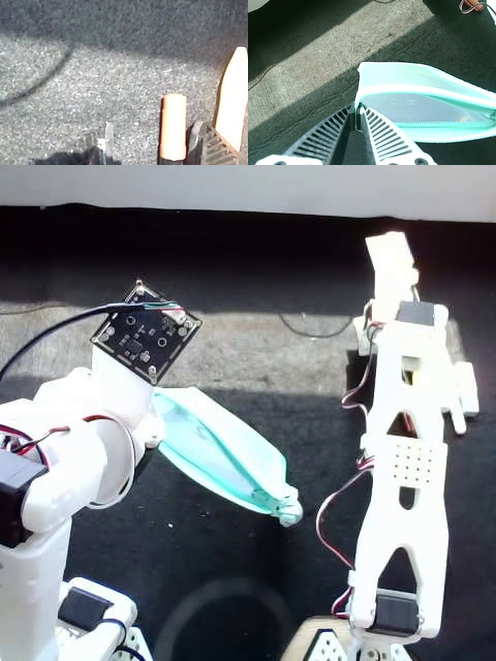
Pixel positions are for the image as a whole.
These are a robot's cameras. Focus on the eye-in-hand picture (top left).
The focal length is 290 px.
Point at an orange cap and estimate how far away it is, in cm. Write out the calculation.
Pixel: (173, 125)
Endpoints: (172, 160), (174, 93)
Apparent span = sqrt((174 - 172)**2 + (160 - 93)**2) = 67 px
Real span ~ 2.8 cm
Depth = focal length * real span / apparent span = 290 * 2.8 / 67 = 12.1 cm
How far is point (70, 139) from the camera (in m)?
0.125
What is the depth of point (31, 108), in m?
0.123
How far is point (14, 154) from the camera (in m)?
0.122
